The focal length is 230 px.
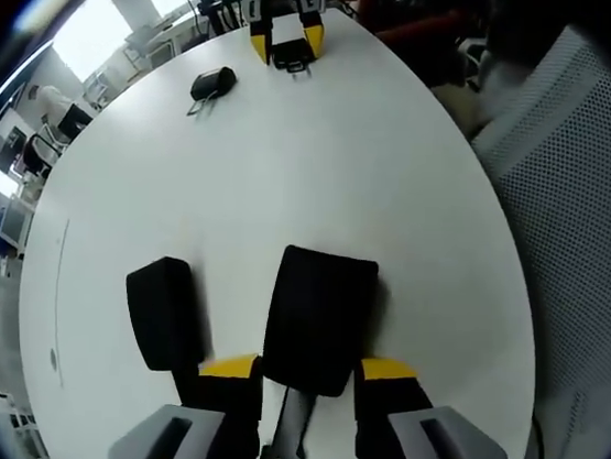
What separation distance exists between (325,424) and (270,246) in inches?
4.82

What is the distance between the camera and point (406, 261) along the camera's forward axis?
134 mm

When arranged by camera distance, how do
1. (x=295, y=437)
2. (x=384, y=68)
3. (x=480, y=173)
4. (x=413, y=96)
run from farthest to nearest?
(x=384, y=68) → (x=413, y=96) → (x=480, y=173) → (x=295, y=437)

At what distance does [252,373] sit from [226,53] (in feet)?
1.422

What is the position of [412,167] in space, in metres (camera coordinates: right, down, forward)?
(0.079, -0.047, 0.157)

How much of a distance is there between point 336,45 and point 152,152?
27.4 centimetres

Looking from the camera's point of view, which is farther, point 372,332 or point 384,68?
point 384,68

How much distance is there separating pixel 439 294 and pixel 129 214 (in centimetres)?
28.2

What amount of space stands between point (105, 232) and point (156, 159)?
0.105 metres

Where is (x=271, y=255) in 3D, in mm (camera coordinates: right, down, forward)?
(-22, 17, 150)

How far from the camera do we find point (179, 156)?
0.206 metres

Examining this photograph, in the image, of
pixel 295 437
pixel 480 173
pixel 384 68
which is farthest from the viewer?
pixel 384 68

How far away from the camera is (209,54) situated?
1.026 ft

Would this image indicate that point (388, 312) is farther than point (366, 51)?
No

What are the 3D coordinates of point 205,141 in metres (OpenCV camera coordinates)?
(-0.099, -0.089, 0.205)

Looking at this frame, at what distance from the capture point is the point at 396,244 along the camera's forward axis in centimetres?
13.9

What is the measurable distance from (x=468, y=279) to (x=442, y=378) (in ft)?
0.215

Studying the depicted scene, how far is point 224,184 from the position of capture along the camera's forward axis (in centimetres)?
17.9

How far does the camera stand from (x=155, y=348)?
11.5 cm

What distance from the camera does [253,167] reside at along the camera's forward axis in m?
0.180

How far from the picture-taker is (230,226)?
6.44 inches

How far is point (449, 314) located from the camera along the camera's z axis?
0.383ft

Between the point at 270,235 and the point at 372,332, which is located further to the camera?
the point at 270,235
